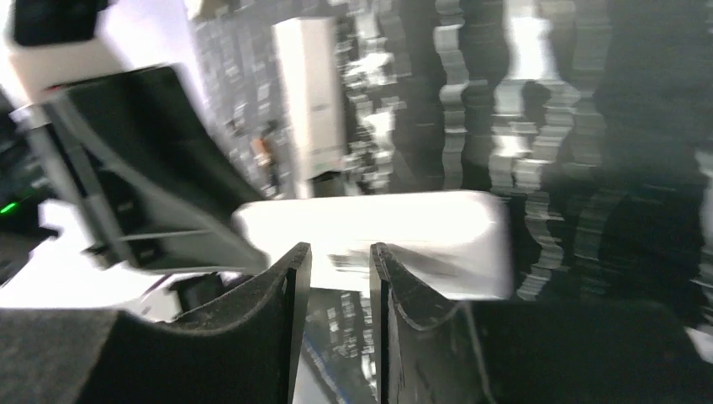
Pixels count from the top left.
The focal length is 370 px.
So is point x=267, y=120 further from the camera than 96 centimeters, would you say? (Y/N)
N
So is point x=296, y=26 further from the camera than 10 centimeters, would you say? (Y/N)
Y
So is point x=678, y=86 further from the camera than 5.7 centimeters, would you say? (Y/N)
Y
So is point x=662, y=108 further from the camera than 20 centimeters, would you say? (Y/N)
N
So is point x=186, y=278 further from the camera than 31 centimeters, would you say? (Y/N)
Y
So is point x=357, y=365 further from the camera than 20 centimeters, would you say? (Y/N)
Y
